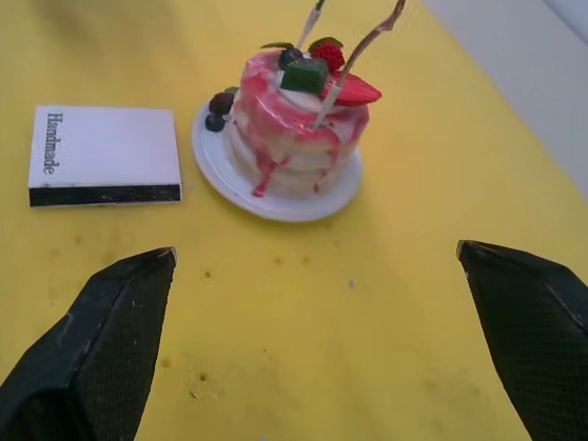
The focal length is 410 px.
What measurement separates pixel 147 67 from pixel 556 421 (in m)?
0.32

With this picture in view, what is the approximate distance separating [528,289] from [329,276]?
184 millimetres

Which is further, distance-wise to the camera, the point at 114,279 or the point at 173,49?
the point at 173,49

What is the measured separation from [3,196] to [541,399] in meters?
0.26

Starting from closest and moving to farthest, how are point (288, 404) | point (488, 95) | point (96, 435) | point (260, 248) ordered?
point (96, 435), point (288, 404), point (260, 248), point (488, 95)

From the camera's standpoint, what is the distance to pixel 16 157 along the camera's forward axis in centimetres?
24.1

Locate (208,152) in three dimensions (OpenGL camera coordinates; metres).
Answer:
(-0.056, 0.045, -0.268)

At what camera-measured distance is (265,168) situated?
0.25 metres

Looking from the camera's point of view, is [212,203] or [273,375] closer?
[273,375]

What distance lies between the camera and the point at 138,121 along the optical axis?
27.0 cm

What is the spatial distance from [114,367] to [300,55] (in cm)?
20.8

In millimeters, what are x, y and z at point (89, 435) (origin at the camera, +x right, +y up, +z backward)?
(-30, -32, -60)

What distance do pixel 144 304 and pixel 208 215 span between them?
0.585 ft

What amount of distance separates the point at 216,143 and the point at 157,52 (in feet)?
0.35

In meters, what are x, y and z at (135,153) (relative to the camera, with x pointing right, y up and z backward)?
(-0.100, 0.043, -0.257)

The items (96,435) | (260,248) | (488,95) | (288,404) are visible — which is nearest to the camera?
(96,435)

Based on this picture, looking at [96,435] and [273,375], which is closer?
[96,435]

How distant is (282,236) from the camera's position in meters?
0.27

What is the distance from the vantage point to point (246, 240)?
25.5cm

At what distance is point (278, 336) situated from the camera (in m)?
0.23

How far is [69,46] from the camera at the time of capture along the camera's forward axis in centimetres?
29.4

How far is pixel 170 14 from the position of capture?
34.5 centimetres

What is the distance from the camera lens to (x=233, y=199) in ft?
0.84
